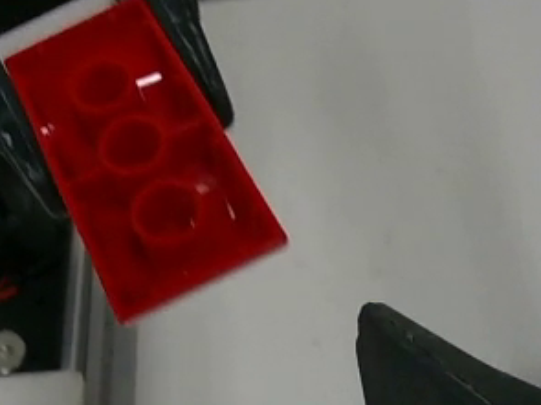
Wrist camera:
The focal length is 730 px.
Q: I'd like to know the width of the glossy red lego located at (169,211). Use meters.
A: ~0.032 meters
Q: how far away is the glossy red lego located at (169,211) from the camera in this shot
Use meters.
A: ~0.135 meters
